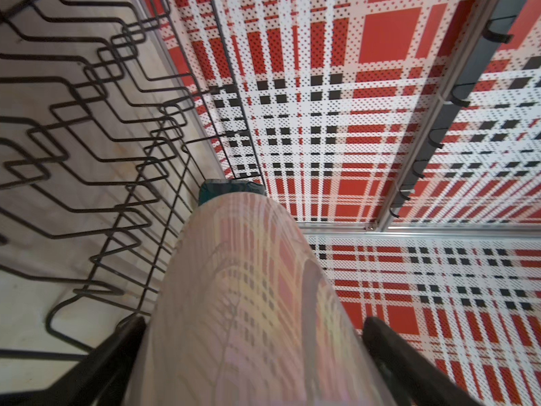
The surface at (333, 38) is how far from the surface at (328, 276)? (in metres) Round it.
0.62 m
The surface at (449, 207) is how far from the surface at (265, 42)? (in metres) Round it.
0.65 m
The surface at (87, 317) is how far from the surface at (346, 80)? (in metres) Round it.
0.49 m
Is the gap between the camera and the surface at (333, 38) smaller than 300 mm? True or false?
false
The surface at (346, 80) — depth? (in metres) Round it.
0.42 m
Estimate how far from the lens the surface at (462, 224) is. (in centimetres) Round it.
75 cm
